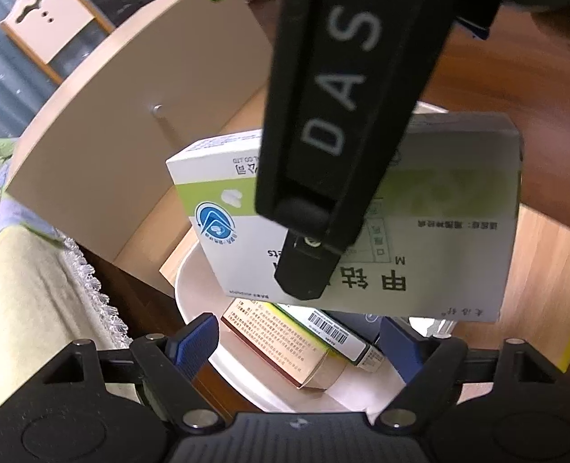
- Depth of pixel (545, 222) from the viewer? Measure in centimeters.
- 29.0 cm
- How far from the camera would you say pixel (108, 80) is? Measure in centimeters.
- 32.8 cm
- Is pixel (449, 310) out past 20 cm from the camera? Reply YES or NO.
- NO
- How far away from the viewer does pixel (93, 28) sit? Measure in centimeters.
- 119.1 cm
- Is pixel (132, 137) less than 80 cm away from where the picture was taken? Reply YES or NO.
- YES
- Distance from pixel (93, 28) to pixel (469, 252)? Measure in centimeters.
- 175.6 cm
